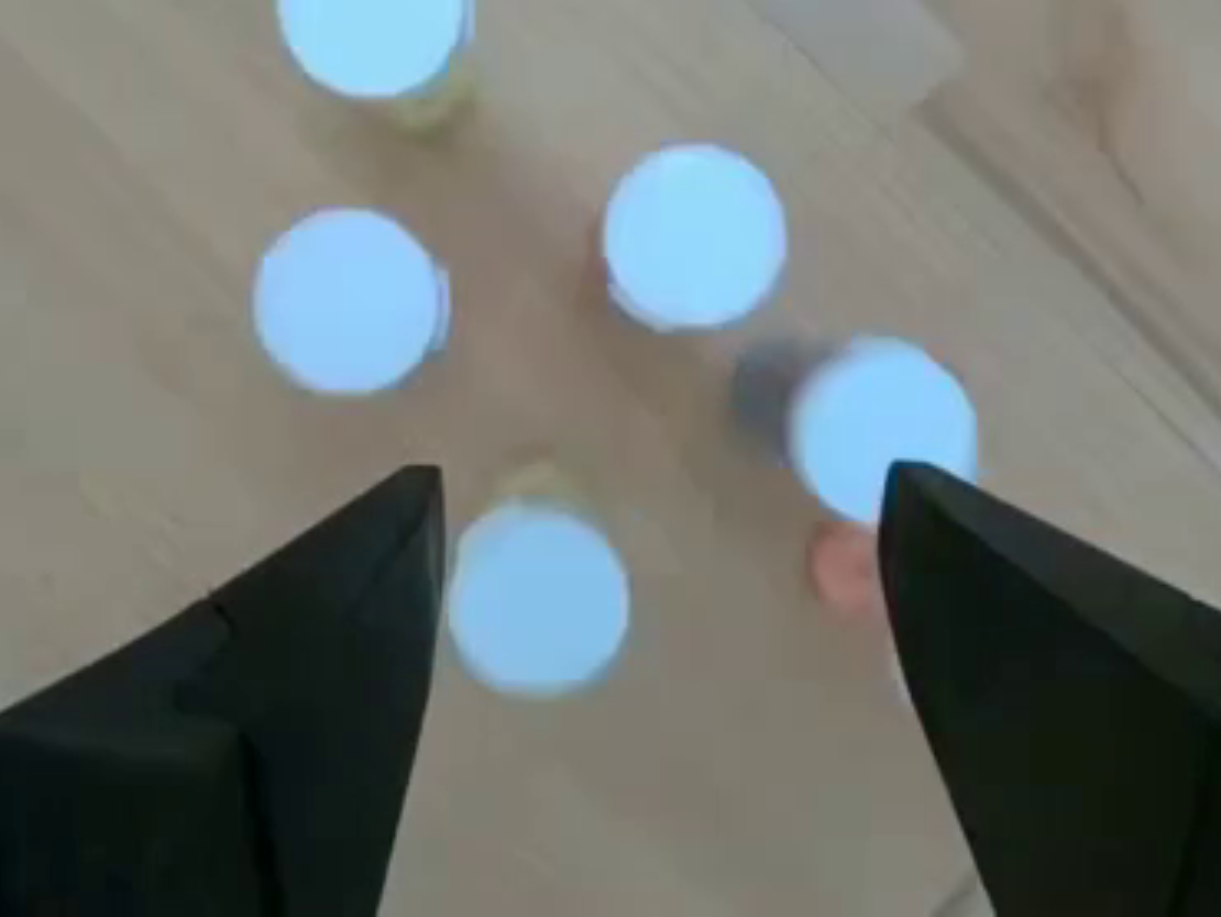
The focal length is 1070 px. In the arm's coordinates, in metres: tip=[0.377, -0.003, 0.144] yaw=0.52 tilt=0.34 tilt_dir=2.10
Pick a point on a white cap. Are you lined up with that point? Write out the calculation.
White cap: at (351, 295)
Going straight down, the gripper lands at: (614, 408)
Error right in the image ≈ -0.041 m
Error up in the image ≈ 0.023 m
Image right, in the arm's axes = (cos(yaw), sin(yaw)) = (cos(0.52), sin(0.52)) = (0.868, 0.497)
Image up, in the arm's axes = (-sin(yaw), cos(yaw)) = (-0.497, 0.868)
Move = error right × image right + error up × image up = -0.041 × (0.868, 0.497) + 0.023 × (-0.497, 0.868) = (-0.047, 0.000) m
Target = tip + move = (0.377, -0.003) + (-0.047, 0.000) = (0.330, -0.003) m
Length of the move = √((-0.047)² + 0.000²) = 0.047 m
Lined up (within 0.02 m)? 0.047 ≥ 0.02, so no
